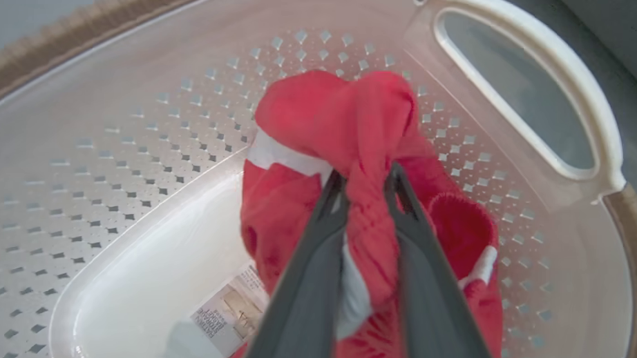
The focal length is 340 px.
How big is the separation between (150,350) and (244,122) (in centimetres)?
16.2

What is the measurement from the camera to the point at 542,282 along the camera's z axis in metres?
0.166

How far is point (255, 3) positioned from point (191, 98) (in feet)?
0.195

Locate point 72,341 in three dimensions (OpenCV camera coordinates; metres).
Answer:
(-0.151, 0.101, 0.227)

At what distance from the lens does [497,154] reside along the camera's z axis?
0.163m

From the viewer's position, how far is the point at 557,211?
0.150 meters

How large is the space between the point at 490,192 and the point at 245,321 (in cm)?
18.2

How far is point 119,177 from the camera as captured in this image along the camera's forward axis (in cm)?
19.1

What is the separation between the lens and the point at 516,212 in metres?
0.175

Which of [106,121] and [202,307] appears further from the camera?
[202,307]

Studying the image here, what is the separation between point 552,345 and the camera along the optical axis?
0.148 meters

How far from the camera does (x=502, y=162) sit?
163 millimetres

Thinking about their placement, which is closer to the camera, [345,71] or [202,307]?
[345,71]

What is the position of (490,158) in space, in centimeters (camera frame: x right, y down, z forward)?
(9.1, -1.1, 16.9)

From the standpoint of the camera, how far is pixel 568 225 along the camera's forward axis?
0.147 meters

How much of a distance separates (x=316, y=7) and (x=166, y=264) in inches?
7.68

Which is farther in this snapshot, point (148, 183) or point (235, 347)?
point (235, 347)

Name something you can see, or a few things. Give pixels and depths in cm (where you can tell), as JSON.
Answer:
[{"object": "red clothing", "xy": [365, 192]}, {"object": "paper label", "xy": [230, 319], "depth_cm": 24.5}]
